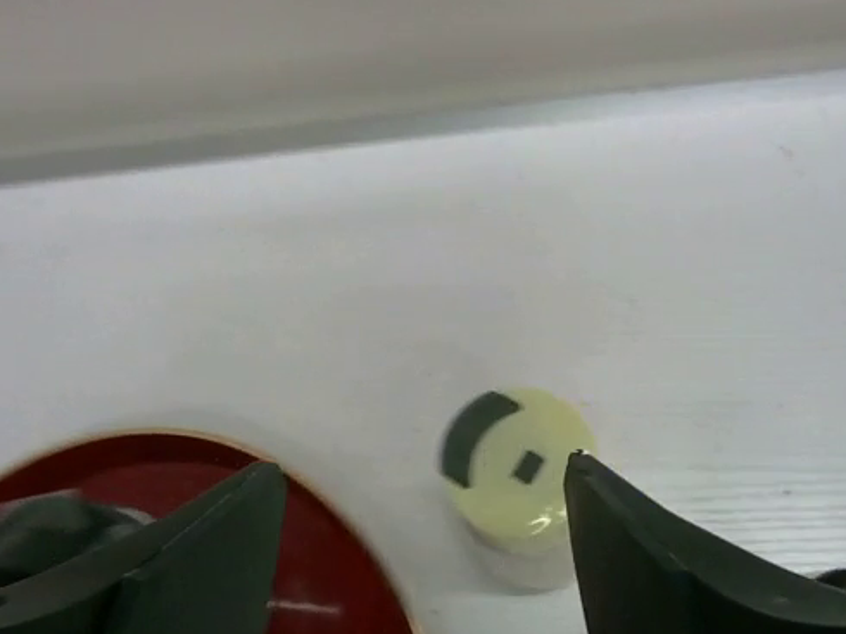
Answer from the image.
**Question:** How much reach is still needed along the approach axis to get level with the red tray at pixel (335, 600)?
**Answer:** ~1.6 inches

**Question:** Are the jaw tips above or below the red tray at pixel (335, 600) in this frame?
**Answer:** above

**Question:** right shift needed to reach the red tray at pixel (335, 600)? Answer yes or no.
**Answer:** no

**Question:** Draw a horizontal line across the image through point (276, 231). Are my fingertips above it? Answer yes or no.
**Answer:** no

